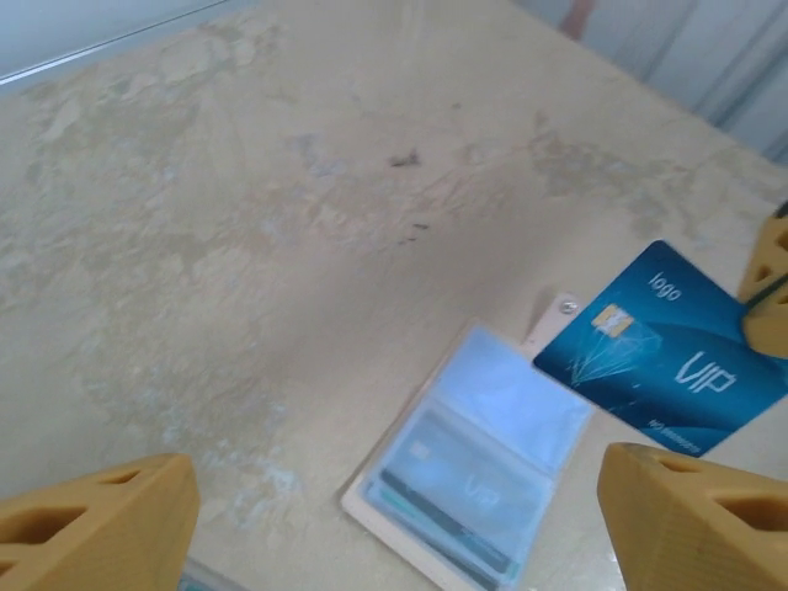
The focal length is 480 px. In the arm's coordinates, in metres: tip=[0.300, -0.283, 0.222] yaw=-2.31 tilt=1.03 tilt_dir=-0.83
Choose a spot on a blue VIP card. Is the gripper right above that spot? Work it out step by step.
Blue VIP card: pixel (655, 351)
Going straight down, the gripper lands at: (338, 552)
Offset right in the image ≈ 0.089 m
Offset up in the image ≈ 0.045 m
Image right, in the arm's axes = (cos(yaw), sin(yaw)) = (cos(-2.31), sin(-2.31)) = (-0.674, -0.739)
Image up, in the arm's axes = (-sin(yaw), cos(yaw)) = (0.739, -0.674)
Move = offset right × image right + offset up × image up = 0.089 × (-0.674, -0.739) + 0.045 × (0.739, -0.674) = (-0.027, -0.096) m
Target = tip + move = (0.300, -0.283) + (-0.027, -0.096) = (0.273, -0.379) m
Length of the move = √((-0.027)² + (-0.096)²) = 0.100 m
Lined up (within 0.02 m)? 0.100 ≥ 0.02, so no
